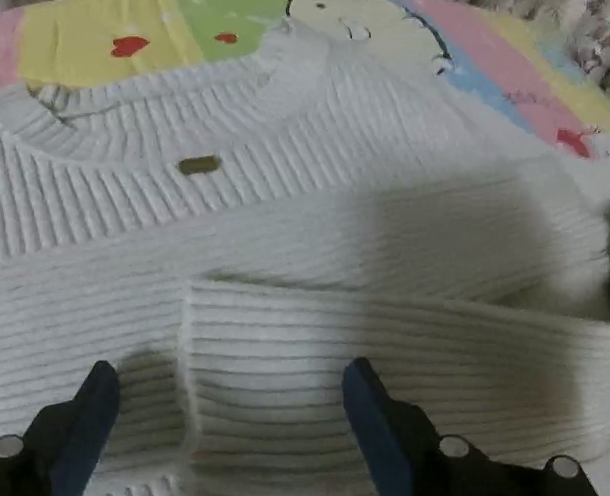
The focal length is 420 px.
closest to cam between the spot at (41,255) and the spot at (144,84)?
Between the spot at (41,255) and the spot at (144,84), the one closer to the camera is the spot at (41,255).

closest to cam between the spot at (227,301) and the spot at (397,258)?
Between the spot at (227,301) and the spot at (397,258), the one closer to the camera is the spot at (227,301).

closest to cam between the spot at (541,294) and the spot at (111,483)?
Between the spot at (541,294) and the spot at (111,483), the one closer to the camera is the spot at (111,483).

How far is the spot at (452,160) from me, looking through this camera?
The estimated depth of the spot at (452,160) from the camera is 219mm.

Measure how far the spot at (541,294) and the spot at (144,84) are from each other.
The estimated distance from the spot at (144,84) to the spot at (541,294) is 237mm.

